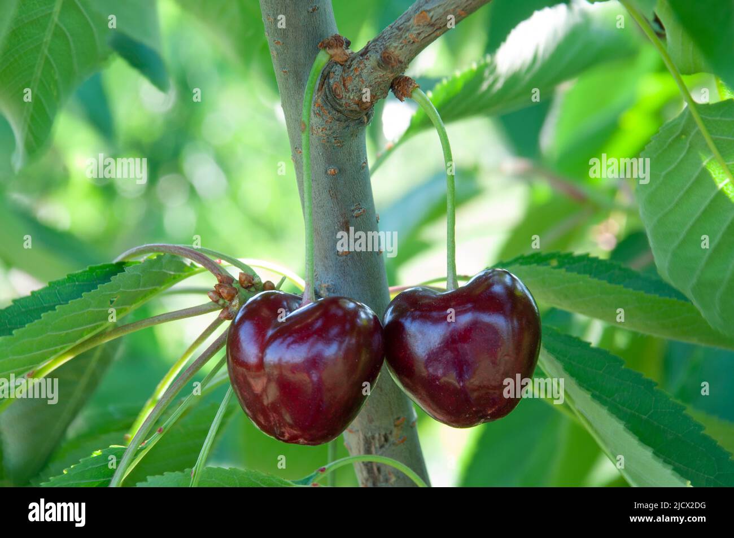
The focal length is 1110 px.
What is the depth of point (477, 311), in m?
0.189
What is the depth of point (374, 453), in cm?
21.9
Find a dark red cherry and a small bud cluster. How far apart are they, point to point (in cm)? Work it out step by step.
Dark red cherry: pixel (464, 346), depth ≈ 18.8 cm
Small bud cluster: pixel (235, 292), depth ≈ 21.0 cm
Offset across the image ≈ 4.2 cm
Depth offset = 21.0 - 18.8 = 2.2 cm
Straight-line distance = √(offset across the image² + depth offset²) = √(4.2² + 2.2²) = 4.7 cm
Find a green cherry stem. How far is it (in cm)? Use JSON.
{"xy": [307, 169], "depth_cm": 18.9}
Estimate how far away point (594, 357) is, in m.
0.228
